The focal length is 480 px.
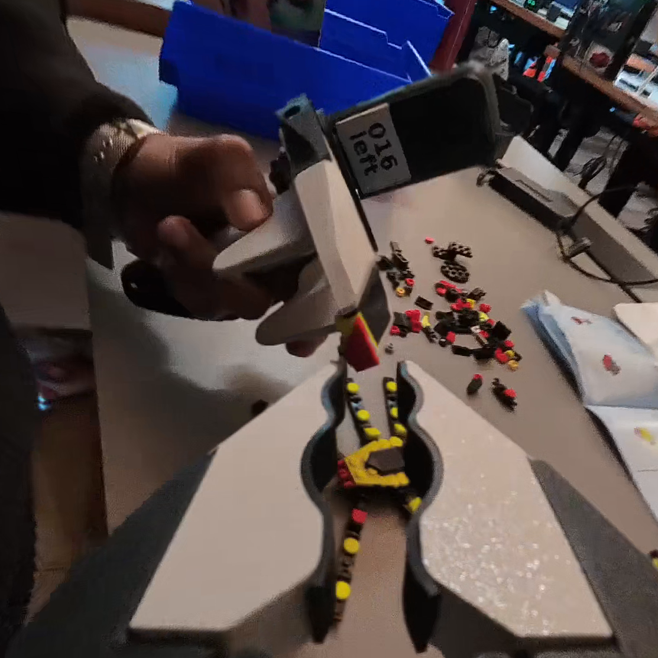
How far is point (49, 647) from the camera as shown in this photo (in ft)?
0.19

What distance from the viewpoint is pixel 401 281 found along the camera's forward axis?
0.45 meters

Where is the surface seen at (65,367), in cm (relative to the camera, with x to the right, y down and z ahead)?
(-16.3, 2.9, 31.6)

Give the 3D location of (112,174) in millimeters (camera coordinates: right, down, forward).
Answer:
(-109, -75, 275)

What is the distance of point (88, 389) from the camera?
305 millimetres

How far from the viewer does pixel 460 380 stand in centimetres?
36.4

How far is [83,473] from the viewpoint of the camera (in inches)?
9.73

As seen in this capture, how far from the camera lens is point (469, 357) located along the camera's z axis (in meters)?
0.39

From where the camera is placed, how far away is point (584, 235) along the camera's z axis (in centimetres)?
68.7

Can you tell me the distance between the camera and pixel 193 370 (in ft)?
0.99

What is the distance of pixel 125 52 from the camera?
26.73 inches

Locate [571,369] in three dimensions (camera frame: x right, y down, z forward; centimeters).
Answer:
(21.5, 3.8, 40.0)
